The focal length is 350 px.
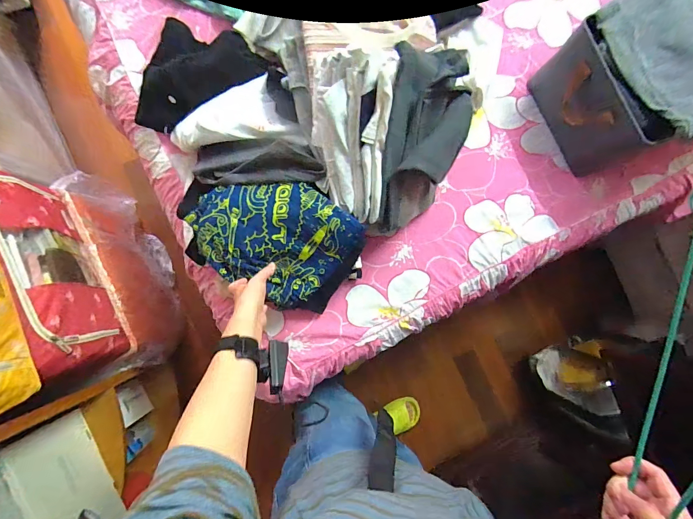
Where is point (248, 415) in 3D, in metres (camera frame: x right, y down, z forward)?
(-0.117, 0.185, 0.415)

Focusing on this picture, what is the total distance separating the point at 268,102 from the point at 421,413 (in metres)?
1.20

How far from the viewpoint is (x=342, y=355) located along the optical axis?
76.2cm

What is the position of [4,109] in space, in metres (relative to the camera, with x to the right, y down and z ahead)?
(-1.027, -0.451, 1.050)

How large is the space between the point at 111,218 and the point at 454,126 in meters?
1.04

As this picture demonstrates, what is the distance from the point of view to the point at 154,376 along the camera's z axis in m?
1.15

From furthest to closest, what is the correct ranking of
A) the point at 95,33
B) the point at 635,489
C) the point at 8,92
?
the point at 8,92 → the point at 95,33 → the point at 635,489

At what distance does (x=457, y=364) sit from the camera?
52.95 inches

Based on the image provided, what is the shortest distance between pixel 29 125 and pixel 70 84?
0.31 metres

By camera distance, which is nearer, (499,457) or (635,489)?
(635,489)

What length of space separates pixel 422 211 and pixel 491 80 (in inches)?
14.37

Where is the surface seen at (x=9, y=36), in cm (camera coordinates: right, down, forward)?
(-119.9, -79.5, 124.6)

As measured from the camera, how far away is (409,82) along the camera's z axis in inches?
21.92

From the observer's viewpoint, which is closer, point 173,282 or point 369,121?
point 369,121

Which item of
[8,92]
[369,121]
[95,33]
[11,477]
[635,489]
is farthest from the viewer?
[8,92]

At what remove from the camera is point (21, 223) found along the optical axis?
0.75 m

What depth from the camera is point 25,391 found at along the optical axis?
1.983 feet

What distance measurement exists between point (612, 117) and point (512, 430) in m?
1.11

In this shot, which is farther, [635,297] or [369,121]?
[635,297]

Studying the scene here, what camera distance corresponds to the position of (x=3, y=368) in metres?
0.57

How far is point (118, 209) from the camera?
113.5 cm

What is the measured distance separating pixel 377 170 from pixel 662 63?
1.759 feet

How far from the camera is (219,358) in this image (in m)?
0.44
